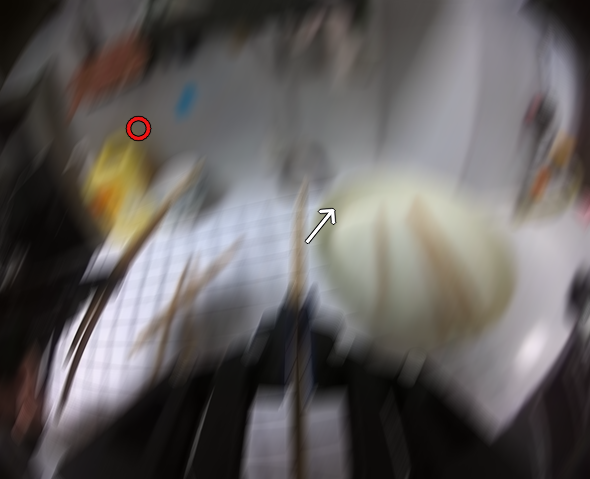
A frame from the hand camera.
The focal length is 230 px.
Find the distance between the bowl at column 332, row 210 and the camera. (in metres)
0.332 metres.
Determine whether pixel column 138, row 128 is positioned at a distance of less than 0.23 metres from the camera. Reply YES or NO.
NO.
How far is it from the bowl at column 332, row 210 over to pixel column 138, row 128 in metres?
0.441 metres.
